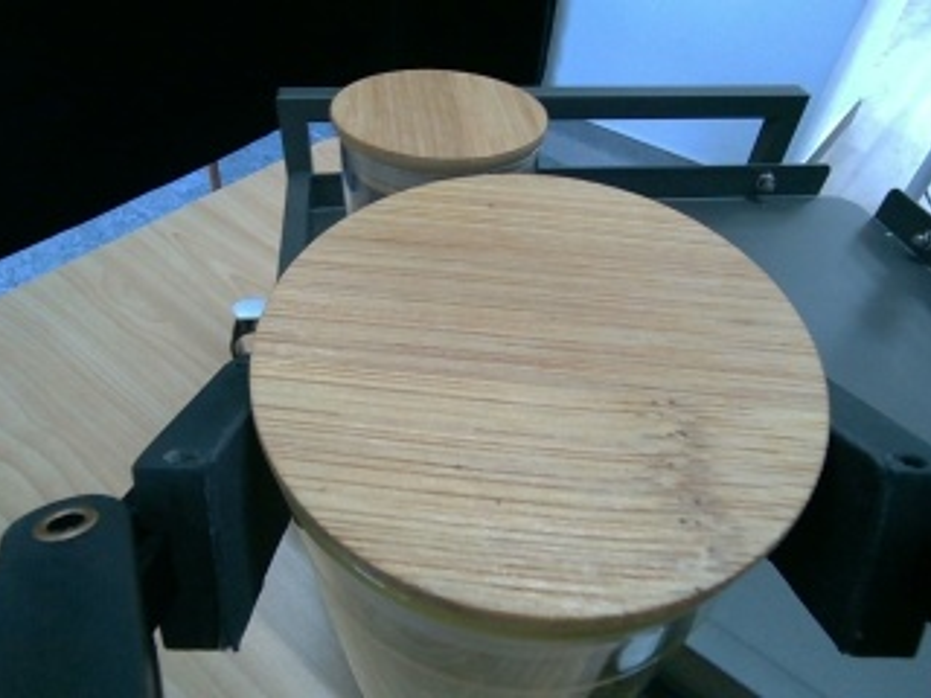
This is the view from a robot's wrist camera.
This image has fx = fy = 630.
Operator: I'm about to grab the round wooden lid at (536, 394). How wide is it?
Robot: 5.5 cm
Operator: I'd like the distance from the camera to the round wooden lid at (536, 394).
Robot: 6.0 cm
